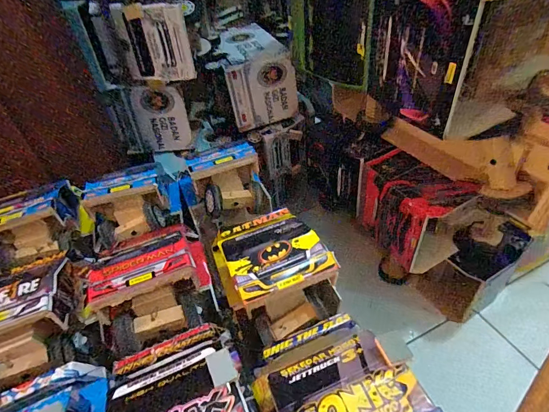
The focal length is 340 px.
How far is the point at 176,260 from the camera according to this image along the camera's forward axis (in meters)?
0.349

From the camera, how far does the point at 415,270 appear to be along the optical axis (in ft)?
1.811

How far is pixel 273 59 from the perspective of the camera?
0.641 metres

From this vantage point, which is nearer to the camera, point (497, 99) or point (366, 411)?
point (366, 411)

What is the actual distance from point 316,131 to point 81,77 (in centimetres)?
42.9

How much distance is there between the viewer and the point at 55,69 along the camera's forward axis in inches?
19.47

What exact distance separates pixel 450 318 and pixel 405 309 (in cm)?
7.8

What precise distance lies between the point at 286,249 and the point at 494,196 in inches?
11.92

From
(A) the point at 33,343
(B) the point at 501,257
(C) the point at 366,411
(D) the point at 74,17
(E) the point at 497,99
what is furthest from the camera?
(B) the point at 501,257

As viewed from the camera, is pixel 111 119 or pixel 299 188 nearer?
pixel 111 119

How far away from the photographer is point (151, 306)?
1.164ft

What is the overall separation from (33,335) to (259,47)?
23.80 inches

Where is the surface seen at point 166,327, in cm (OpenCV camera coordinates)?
(-11.5, 12.9, 36.1)

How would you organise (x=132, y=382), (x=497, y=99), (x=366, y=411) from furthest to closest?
(x=497, y=99)
(x=132, y=382)
(x=366, y=411)

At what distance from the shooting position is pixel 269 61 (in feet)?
2.087

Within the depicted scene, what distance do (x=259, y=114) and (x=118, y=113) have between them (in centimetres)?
26.1

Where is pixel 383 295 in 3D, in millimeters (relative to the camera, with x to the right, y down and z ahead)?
(218, 178, 679)

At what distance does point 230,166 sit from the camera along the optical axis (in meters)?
0.481

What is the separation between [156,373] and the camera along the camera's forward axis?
287mm

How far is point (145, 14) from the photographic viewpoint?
1.600ft

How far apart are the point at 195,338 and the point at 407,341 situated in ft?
1.363

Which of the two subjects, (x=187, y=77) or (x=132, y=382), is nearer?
(x=132, y=382)

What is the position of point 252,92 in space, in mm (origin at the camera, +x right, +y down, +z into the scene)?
(-43, -219, 656)
